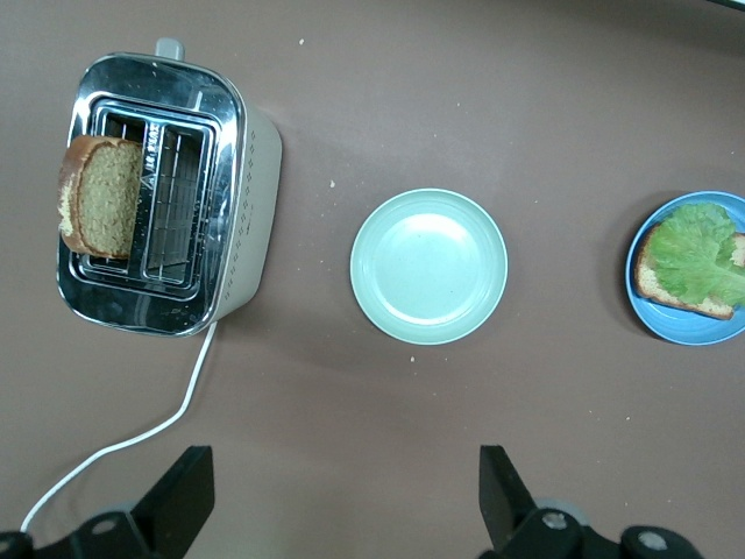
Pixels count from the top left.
How wide is the blue plate at (427, 267) from the gripper's point of view?
Options: 378 mm | 198 mm

198 mm

